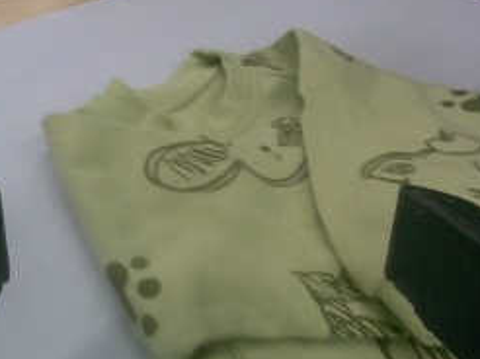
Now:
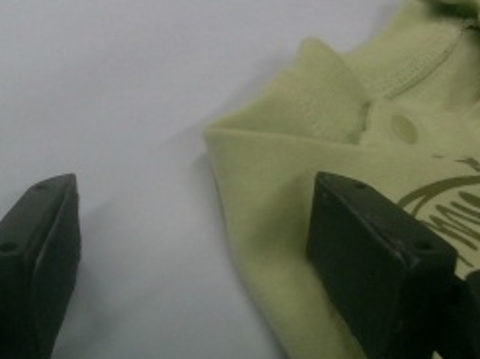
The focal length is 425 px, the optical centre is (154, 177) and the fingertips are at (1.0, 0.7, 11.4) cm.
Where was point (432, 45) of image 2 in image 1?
[199, 80]
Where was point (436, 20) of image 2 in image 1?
[206, 67]
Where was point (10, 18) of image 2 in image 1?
out of view
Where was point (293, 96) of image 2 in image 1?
[98, 108]
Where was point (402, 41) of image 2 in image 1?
[183, 79]
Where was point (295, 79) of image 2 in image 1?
[101, 99]
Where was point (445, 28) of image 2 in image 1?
[209, 71]
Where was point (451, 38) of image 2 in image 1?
[211, 75]
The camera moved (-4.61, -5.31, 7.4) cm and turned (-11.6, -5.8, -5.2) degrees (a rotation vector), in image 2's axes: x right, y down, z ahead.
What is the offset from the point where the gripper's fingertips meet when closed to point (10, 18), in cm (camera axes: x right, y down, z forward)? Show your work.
In image 1: out of view, so can't triangulate
Depth by eye ≈ 15.4 cm
Right of the camera = (x - centre x) · depth / focal length = (10 - 154) · 15.4 / 425 = -5.2 cm
Down from the camera = (y - centre y) · depth / focal length = (18 - 177) · 15.4 / 425 = -5.8 cm
From the fingertips = (right, down, depth) - fingertips = (-5.2, -5.8, 15.4) - (1.0, 0.7, 11.4) = (-6.2, -6.5, 4.0) cm
Between the fingers? no
